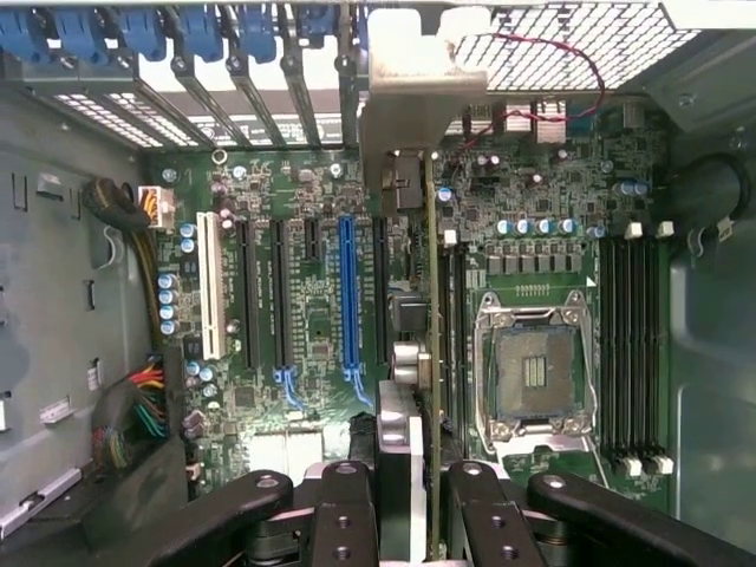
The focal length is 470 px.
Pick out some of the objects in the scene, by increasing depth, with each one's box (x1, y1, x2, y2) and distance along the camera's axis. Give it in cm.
- blue plastic latch: [54, 8, 109, 66], 15.8 cm
- blue plastic latch: [118, 7, 167, 61], 15.8 cm
- blue plastic latch: [178, 4, 223, 63], 15.8 cm
- blue plastic latch: [237, 5, 276, 64], 16.3 cm
- blue plastic latch: [296, 5, 339, 48], 16.6 cm
- multicolored wire bundle: [129, 364, 167, 438], 25.0 cm
- white PCI slot: [196, 213, 226, 359], 27.0 cm
- black PCIe slot: [236, 220, 261, 369], 27.5 cm
- black RAM slot: [304, 219, 321, 261], 27.6 cm
- black PCIe slot: [271, 220, 293, 369], 27.7 cm
- black PCIe slot: [372, 217, 390, 365], 28.0 cm
- blue PCIe slot: [338, 216, 372, 408], 28.0 cm
- black PCIe slot: [438, 248, 457, 416], 28.4 cm
- green motherboard: [149, 110, 669, 509], 28.5 cm
- black PCIe slot: [452, 245, 472, 458], 29.2 cm
- black RAM slot: [599, 240, 617, 460], 29.3 cm

